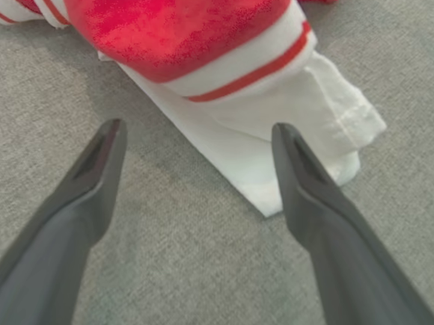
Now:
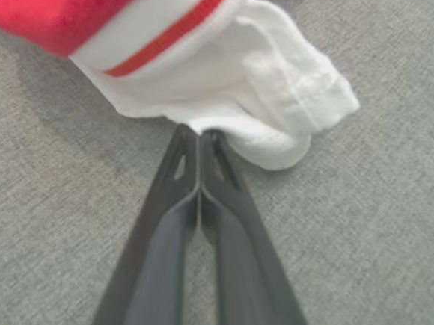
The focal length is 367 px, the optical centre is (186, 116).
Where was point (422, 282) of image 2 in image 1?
[430, 297]
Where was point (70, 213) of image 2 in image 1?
[132, 211]
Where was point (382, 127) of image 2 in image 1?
[396, 159]
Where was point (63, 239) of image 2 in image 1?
[126, 233]
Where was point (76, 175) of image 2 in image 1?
[137, 179]
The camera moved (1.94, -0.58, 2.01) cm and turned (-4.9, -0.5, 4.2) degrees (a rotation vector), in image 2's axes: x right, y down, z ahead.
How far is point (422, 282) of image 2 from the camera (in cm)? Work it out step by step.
Match in image 1: (430, 297)
Lens distortion: too large to triangulate
Depth: about 12.0 cm
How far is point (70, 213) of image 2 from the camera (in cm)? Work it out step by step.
Match in image 1: (132, 211)
Lens distortion: small
Corrected for the turn = (132, 211) rotated by (4.9, 0.5, -4.2) degrees = (142, 182)
Parallax in x = 142 - 70 = 72 px
Pixels from centre = 142 - 186 = -44 px
Depth = (focal length * move right - pixels from centre * move ahead) / parallax = (367 * 1.94 - (-44) * 2.01) / 72 = (711.98 - (-88.44)) / 72 = 800.42 / 72 = 11.1 cm
